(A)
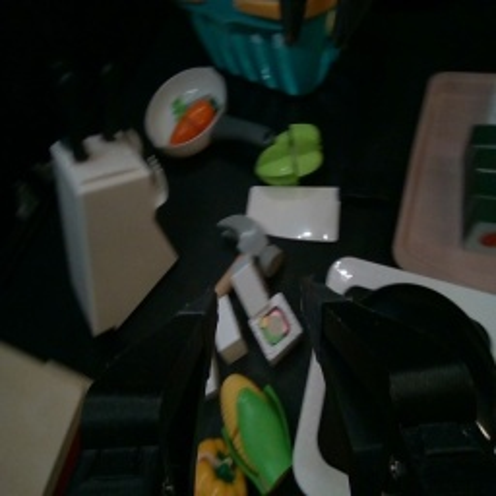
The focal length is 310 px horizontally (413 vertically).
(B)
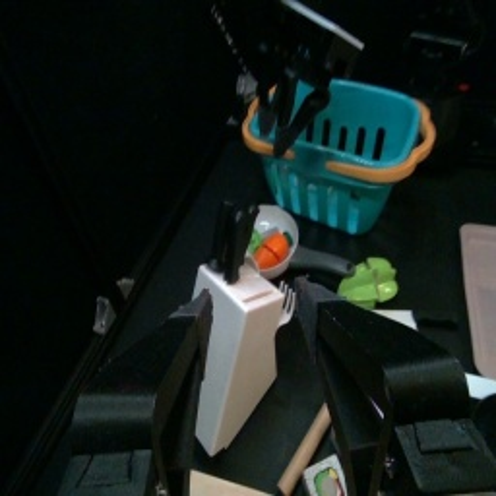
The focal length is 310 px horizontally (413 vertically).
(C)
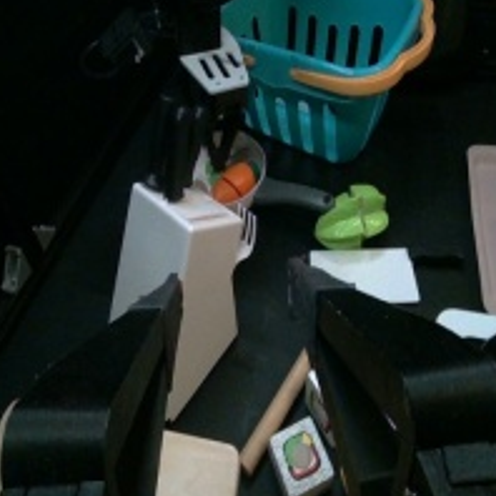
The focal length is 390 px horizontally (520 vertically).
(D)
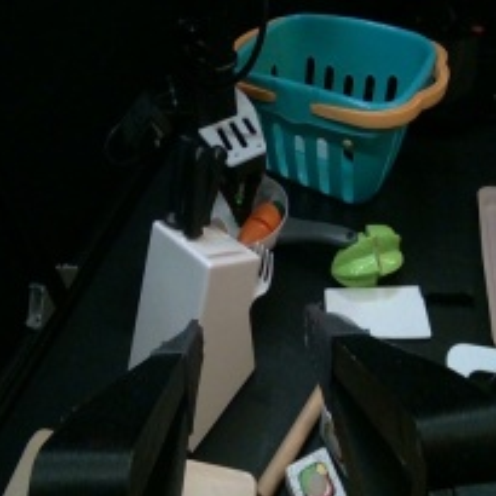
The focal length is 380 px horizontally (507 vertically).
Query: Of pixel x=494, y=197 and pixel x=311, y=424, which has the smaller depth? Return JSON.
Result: {"answer": "pixel x=311, y=424"}
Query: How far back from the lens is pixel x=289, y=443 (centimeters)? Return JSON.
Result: {"answer_cm": 27.9}
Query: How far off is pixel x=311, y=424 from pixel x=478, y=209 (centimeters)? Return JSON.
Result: {"answer_cm": 28.3}
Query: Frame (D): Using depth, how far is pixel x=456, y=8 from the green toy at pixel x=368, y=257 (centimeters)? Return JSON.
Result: {"answer_cm": 30.3}
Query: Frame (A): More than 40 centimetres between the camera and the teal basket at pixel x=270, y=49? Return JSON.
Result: {"answer": false}
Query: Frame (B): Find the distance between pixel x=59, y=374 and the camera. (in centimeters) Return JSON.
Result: {"answer_cm": 33.6}
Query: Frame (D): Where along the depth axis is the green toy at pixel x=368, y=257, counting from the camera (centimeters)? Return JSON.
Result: {"answer_cm": 36.3}
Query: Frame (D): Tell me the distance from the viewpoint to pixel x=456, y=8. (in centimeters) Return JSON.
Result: {"answer_cm": 48.6}
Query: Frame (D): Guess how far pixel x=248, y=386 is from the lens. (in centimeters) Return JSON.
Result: {"answer_cm": 32.8}
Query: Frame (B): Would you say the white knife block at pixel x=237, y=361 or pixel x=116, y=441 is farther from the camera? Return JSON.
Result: {"answer": "white knife block at pixel x=237, y=361"}
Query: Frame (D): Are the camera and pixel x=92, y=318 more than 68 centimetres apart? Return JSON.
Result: {"answer": false}
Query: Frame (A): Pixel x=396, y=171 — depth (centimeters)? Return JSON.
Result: {"answer_cm": 30.6}
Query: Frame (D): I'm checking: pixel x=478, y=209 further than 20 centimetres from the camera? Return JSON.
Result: {"answer": true}
